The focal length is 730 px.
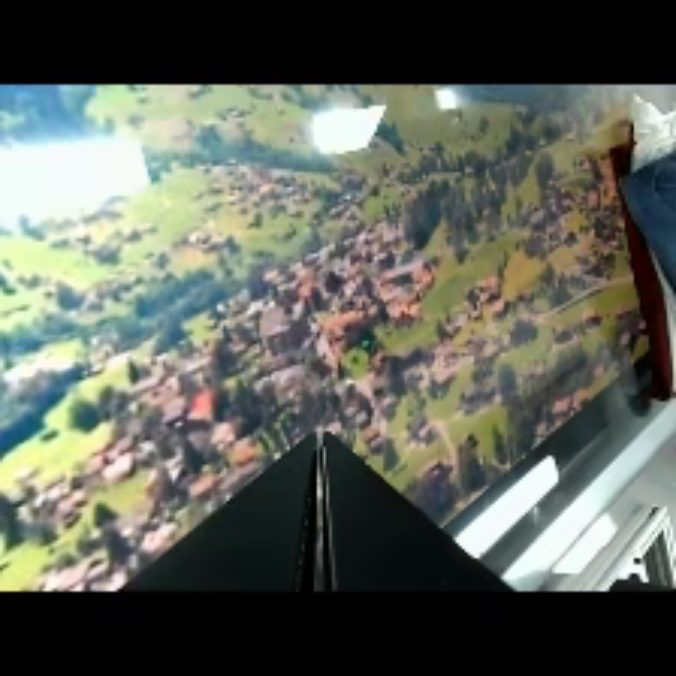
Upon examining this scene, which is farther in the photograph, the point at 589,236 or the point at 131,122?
the point at 589,236

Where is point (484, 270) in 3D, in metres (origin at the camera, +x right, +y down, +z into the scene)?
(0.153, -0.072, 0.655)

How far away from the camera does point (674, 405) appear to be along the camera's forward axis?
93.6cm

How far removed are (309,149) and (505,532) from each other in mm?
397

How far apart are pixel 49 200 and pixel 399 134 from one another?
0.986ft

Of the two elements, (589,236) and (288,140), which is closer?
(288,140)

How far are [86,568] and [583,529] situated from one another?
1.852 feet

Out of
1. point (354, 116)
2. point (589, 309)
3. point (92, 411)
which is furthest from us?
point (589, 309)

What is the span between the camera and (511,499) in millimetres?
683

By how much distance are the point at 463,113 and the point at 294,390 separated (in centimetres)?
31.2

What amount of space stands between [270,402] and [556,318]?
1.289 feet

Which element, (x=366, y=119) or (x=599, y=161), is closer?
(x=366, y=119)

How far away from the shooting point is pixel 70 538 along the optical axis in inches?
14.96

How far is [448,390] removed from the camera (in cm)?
61.6

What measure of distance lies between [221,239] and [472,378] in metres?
0.287

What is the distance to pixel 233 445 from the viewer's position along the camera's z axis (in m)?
0.456

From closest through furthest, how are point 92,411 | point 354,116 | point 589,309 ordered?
point 92,411
point 354,116
point 589,309

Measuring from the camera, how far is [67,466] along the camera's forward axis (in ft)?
1.248

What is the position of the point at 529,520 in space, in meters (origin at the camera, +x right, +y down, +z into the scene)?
(0.209, 0.166, 0.706)

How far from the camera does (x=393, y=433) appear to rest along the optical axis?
566 mm

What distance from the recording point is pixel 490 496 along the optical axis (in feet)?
2.163

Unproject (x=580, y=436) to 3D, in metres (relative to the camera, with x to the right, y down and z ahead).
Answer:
(0.286, 0.093, 0.780)

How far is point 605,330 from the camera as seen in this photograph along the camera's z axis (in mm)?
820
